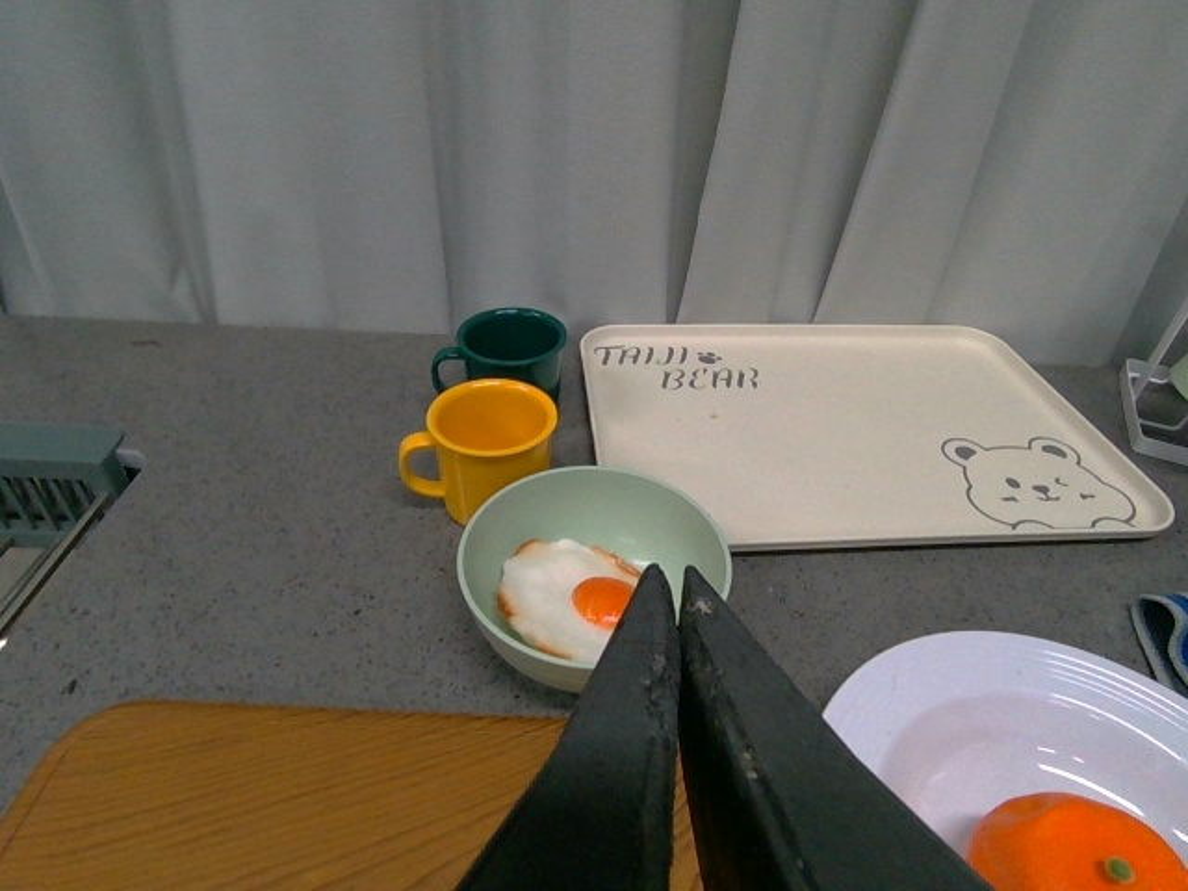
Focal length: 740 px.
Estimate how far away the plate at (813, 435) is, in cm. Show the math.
Actual size ~ 38.4 cm
Edge pixels: (594, 438), (1105, 438)
Apparent size = 1105 - 594 = 511 px
Depth = focal length * actual size / apparent size = 740 * 38.4 / 511 = 55.6 cm
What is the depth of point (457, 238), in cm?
60.7
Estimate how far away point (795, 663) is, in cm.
38.8
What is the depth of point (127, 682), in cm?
35.8
